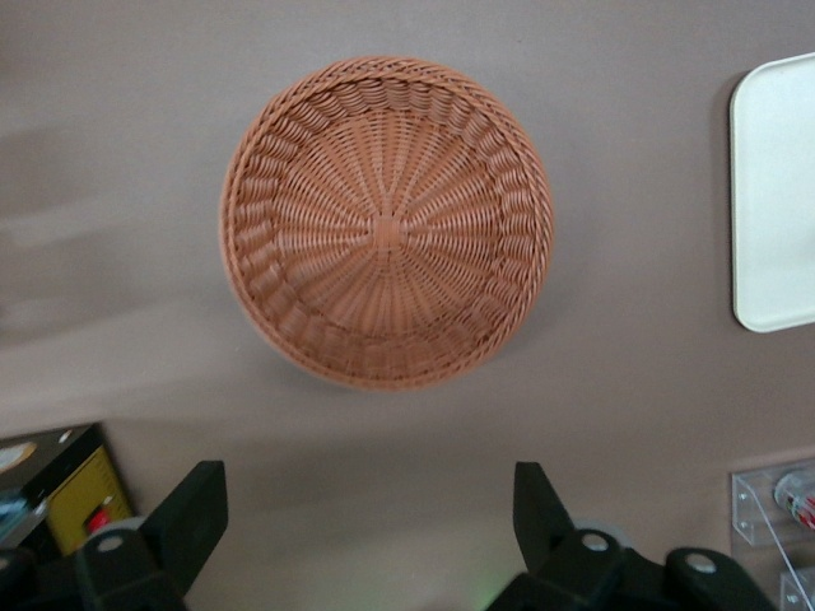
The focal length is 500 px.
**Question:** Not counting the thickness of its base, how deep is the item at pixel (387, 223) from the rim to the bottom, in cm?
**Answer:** Roughly 4.8cm.

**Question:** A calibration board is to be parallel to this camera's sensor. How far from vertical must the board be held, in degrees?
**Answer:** Roughly 74 deg.

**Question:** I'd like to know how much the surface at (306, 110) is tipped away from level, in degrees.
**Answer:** Roughly 59 deg.

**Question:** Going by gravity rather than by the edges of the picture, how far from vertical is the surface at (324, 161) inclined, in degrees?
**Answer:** Roughly 86 deg.

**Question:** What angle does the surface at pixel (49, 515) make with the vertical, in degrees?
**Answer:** Roughly 0 deg.

